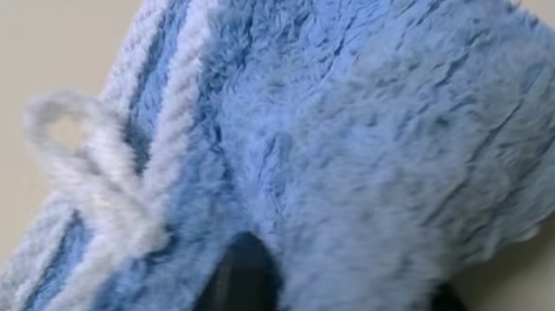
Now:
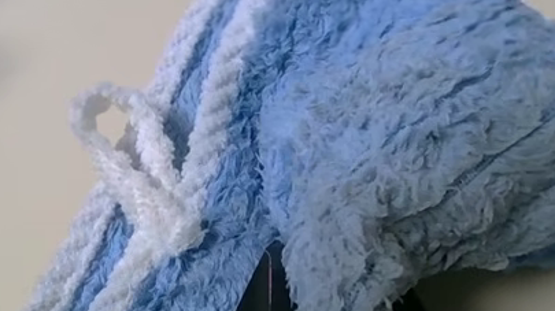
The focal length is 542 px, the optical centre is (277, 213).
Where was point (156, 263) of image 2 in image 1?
moved
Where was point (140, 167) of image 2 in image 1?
moved
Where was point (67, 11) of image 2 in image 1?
out of view
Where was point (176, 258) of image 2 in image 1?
moved
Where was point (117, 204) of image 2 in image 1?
moved
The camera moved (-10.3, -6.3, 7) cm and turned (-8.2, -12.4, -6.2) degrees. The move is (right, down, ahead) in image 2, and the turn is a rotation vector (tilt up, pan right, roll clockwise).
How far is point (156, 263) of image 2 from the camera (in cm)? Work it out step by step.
In image 1: it moved, so can't triangulate
Depth ~ 11.9 cm
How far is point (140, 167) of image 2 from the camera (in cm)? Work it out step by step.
In image 1: it moved, so can't triangulate
Depth ~ 13.4 cm
